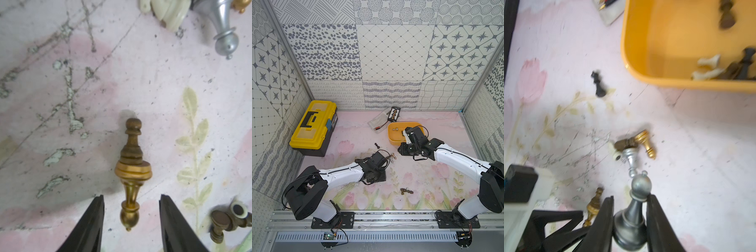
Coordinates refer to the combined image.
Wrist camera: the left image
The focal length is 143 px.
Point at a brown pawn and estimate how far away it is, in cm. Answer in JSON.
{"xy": [131, 141], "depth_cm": 9.7}
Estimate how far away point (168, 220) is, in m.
0.078
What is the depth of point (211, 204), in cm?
15.9
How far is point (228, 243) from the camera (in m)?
0.195
